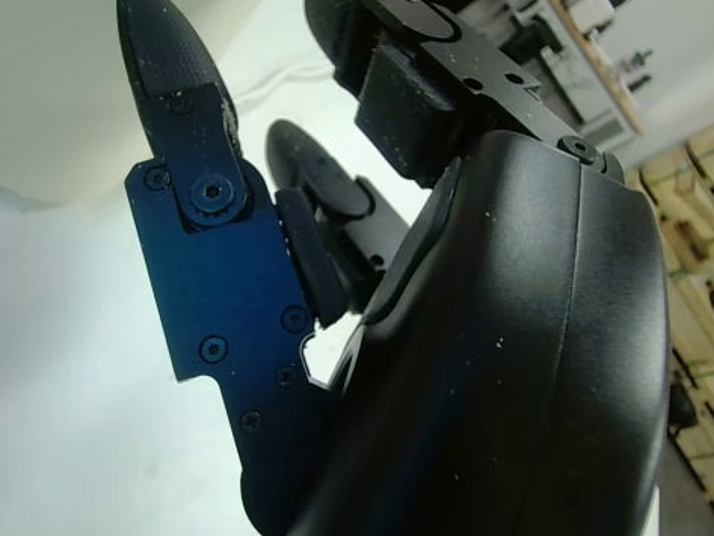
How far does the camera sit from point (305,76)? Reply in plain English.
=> The distance between the lens and point (305,76) is 0.393 m.
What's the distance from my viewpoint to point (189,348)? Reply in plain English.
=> The camera's distance to point (189,348) comes out to 0.072 m.
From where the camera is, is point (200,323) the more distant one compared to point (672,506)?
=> No.
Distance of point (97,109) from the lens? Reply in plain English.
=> Measured from the camera, point (97,109) is 0.154 m away.
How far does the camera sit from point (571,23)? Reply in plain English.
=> Seen from the camera, point (571,23) lies at a depth of 2.386 m.
